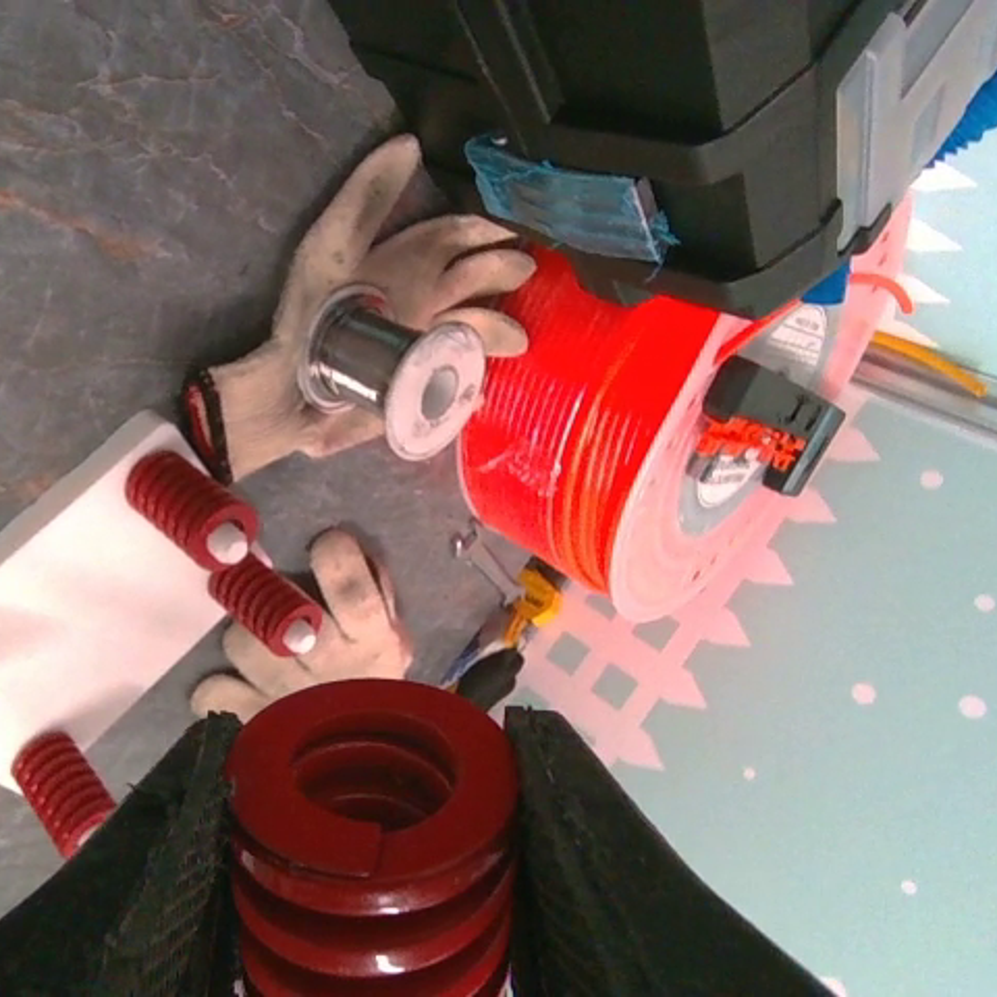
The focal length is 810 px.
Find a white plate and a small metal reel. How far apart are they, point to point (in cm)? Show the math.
White plate: pixel (42, 601), depth: about 32.9 cm
Small metal reel: pixel (393, 374), depth: about 33.3 cm
Gap in the image plane: about 17.0 cm
Depth gap = 33.3 - 32.9 = 0.4 cm
Total distance = sqrt(gap in the image plane^2 + depth gap^2) = sqrt(17.0^2 + 0.4^2) = 17.0 cm
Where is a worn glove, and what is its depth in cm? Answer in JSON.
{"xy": [329, 271], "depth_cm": 35.0}
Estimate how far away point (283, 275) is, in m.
0.350
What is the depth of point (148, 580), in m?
0.358
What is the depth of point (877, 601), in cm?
61.9
